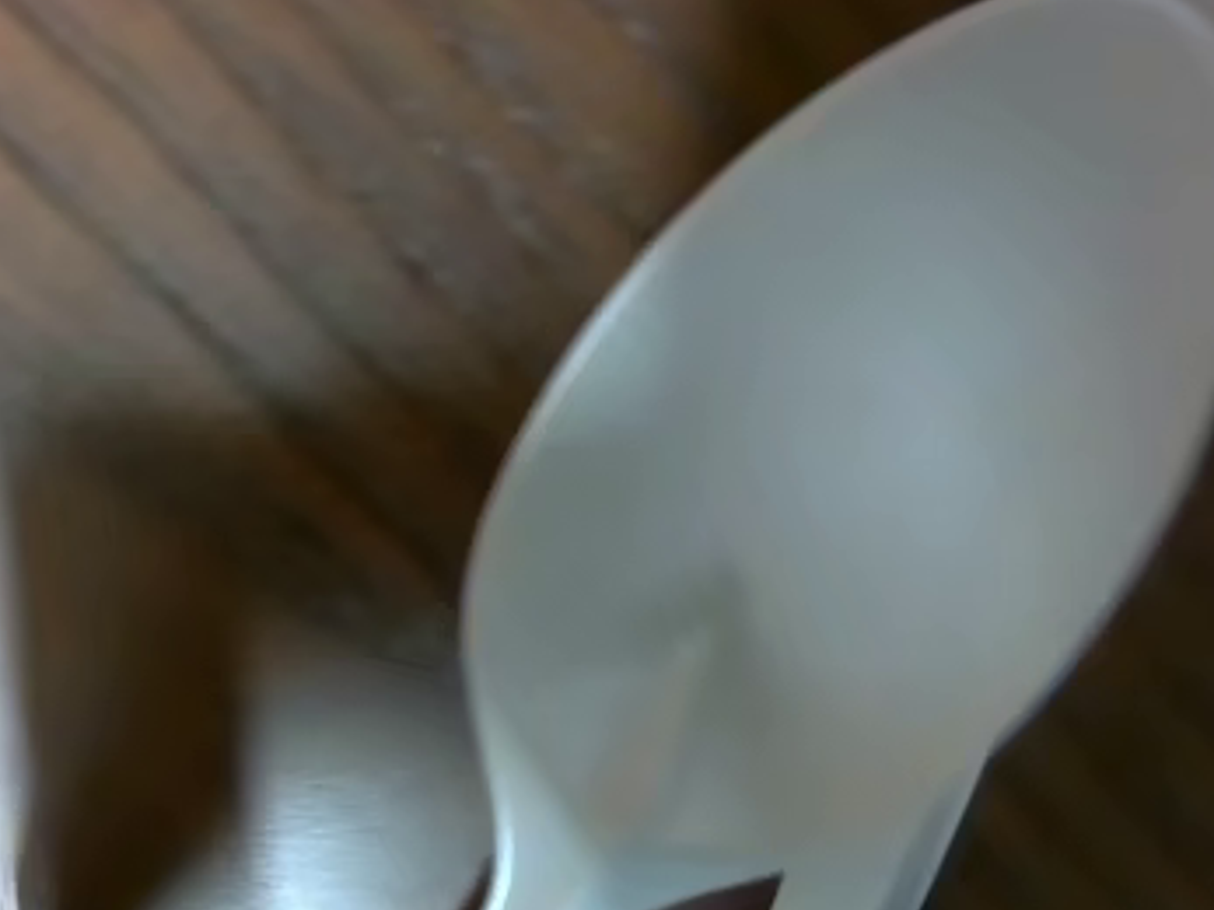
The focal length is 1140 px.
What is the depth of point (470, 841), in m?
0.094
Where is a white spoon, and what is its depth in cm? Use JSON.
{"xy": [858, 453], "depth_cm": 7.7}
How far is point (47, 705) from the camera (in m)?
0.092
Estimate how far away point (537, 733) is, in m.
0.085
